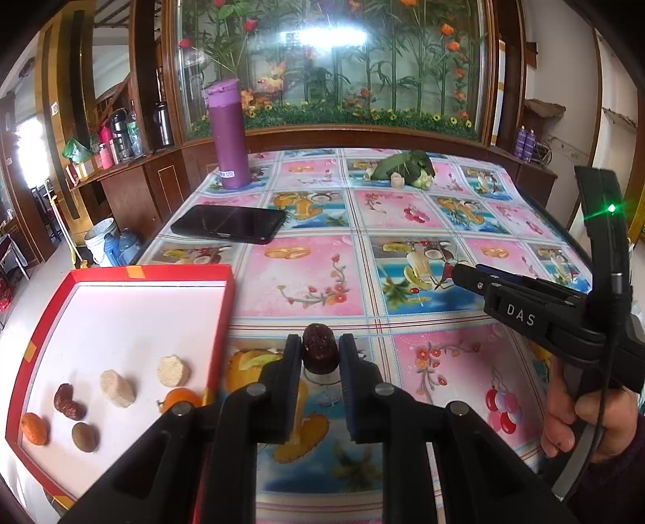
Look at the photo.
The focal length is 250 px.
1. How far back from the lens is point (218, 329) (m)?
0.180 metres from the camera.
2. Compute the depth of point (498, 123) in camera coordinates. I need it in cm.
I'd say 106.7 centimetres.
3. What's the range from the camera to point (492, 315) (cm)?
It's roughly 11.7 centimetres from the lens.
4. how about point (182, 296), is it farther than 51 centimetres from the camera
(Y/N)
N
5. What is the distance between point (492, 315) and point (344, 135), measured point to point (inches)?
approx 48.3 inches
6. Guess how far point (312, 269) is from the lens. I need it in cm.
That's 26.9 centimetres.
